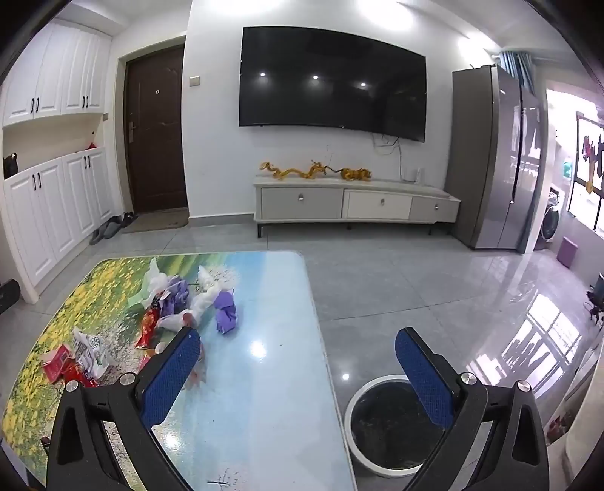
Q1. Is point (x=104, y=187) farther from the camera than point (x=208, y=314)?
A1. Yes

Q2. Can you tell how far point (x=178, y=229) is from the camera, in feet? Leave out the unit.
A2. 6.1

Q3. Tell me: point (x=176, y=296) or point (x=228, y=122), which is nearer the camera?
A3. point (x=176, y=296)

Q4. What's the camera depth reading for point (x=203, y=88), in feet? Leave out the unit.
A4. 4.3

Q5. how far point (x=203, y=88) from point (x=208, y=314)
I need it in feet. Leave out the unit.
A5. 6.0

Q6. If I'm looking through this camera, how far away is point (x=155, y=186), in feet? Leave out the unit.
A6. 7.2

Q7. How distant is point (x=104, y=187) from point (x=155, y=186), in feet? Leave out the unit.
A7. 2.1

